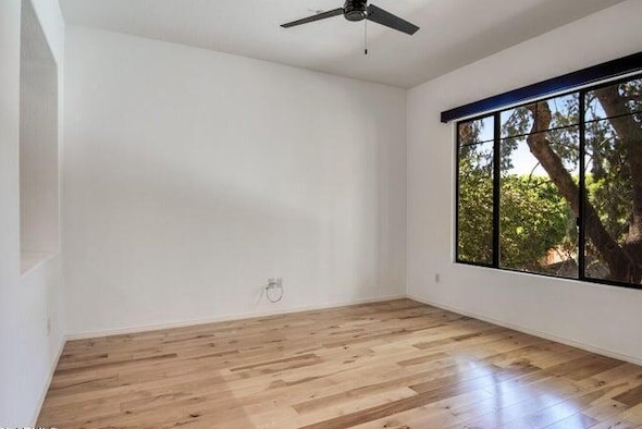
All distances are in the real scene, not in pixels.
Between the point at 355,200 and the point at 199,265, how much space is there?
2.07m

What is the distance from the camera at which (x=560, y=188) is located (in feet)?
11.9

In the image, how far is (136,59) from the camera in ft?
12.5

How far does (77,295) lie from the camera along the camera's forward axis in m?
3.59

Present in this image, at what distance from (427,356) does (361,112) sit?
10.3 feet

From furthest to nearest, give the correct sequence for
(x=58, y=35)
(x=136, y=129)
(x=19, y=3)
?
(x=136, y=129) > (x=58, y=35) > (x=19, y=3)

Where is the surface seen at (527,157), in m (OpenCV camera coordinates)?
(2.11, -0.58, 3.95)

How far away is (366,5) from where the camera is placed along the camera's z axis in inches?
103

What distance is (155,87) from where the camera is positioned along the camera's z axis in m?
3.89

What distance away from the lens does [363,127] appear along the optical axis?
16.6 feet

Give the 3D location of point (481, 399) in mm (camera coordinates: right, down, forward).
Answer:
(1017, 1169, 2422)

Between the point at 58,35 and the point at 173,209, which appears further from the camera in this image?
the point at 173,209

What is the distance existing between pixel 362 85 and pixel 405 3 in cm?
189

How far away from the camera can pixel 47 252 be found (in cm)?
312

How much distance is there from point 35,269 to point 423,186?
416 cm

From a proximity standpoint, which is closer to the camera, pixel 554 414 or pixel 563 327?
pixel 554 414

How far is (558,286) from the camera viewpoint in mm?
3489

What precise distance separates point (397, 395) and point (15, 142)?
8.25ft

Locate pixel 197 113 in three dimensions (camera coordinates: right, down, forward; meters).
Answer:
(-1.27, -1.04, 4.06)

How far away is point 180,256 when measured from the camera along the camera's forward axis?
3.97 meters

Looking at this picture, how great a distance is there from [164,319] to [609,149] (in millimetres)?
4342

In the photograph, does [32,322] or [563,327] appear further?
[563,327]

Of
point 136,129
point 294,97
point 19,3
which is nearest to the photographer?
point 19,3
